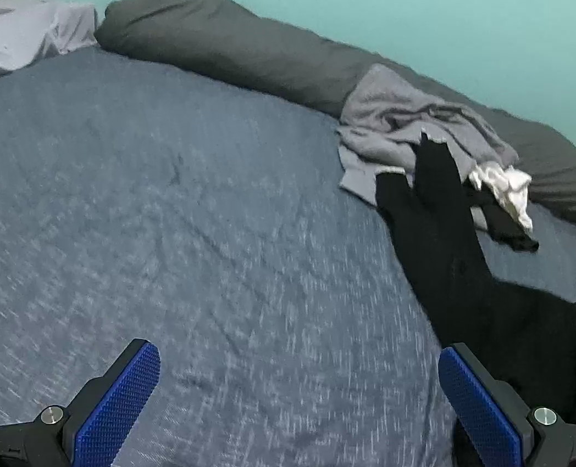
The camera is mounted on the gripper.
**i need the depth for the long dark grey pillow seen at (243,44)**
29.5 in

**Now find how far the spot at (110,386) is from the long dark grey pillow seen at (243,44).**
33.4 in

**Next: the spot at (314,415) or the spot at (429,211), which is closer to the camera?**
the spot at (314,415)

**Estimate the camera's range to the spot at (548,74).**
35.4 in

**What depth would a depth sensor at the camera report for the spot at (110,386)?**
3.1 in

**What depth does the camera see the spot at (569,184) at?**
30.3 in

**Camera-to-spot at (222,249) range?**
13.4 in

